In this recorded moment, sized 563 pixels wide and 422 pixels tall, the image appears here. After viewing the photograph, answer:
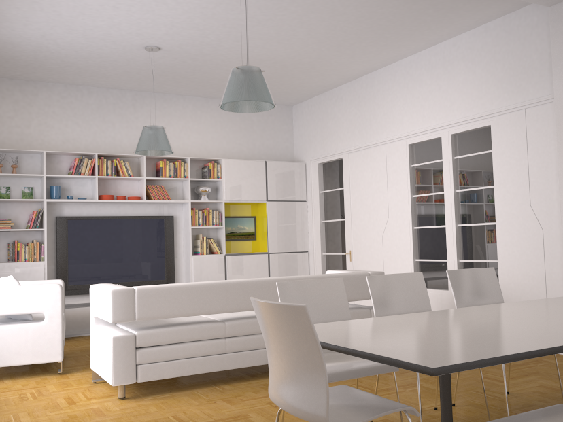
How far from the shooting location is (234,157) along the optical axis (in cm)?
978

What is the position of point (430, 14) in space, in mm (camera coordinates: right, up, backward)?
(1565, 2060, -6277)

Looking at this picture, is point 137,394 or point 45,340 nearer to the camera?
point 137,394

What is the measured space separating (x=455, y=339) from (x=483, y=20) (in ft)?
16.1

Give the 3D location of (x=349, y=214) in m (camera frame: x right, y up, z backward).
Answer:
(1.00, -0.05, -8.87)

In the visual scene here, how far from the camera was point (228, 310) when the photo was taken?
503 centimetres

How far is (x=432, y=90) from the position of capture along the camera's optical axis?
7.32 m

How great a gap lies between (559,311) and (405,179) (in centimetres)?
450

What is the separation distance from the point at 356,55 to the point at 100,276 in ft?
15.1

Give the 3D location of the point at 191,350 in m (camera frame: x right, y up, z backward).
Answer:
(-0.72, -1.12, -4.86)

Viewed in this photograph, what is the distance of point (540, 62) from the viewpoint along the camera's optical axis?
235 inches

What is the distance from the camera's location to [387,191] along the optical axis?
809 centimetres

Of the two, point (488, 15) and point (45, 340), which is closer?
point (45, 340)

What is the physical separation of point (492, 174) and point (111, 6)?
4.33 metres

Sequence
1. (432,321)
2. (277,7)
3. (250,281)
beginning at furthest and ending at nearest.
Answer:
(277,7)
(250,281)
(432,321)

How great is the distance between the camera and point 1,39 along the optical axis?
6.69 metres

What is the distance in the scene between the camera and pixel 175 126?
9323 millimetres

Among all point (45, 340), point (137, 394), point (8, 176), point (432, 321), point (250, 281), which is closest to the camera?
point (432, 321)

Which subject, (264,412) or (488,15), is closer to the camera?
(264,412)

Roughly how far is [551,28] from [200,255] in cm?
557

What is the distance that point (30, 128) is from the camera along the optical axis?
328 inches

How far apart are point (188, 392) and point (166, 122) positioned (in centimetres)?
536

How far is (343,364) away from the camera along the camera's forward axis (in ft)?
10.9
